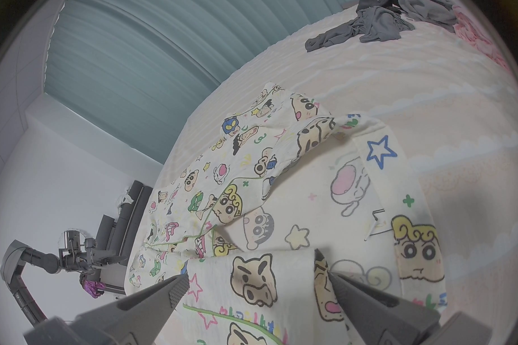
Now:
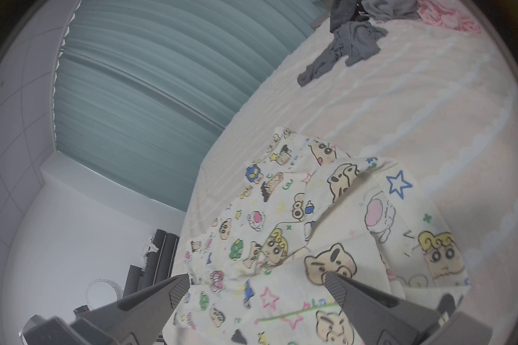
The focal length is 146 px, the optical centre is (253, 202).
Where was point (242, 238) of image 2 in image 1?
[203, 190]
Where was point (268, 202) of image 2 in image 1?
[236, 155]
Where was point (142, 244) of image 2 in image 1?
[118, 194]
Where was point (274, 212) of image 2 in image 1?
[239, 165]
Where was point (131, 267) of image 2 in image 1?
[104, 217]
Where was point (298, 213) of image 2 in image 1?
[260, 167]
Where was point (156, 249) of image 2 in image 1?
[131, 200]
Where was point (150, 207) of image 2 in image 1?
[131, 157]
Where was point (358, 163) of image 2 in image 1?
[336, 116]
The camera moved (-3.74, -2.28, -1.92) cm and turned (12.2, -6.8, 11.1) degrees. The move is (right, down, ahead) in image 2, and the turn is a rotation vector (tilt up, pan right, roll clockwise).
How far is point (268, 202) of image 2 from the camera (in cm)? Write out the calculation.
In image 1: (236, 155)
Lens distortion: small
Without the rotation = (236, 155) rotated by (-12.2, 6.8, -11.1) degrees = (248, 190)
Shift in x = 248 - 268 = -20 px
Pixels from centre = 248 - 253 = -5 px
Depth = (focal length * move right - pixels from centre * move ahead) / shift = (146 * (-3.74) - (-5) * (-1.92)) / (-20) = (-546.04 - 9.6) / (-20) = -555.64 / (-20) = 27.8 cm
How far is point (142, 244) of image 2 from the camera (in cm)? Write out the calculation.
In image 1: (118, 194)
Lens distortion: too large to triangulate
Estimated depth ≈ 180.5 cm
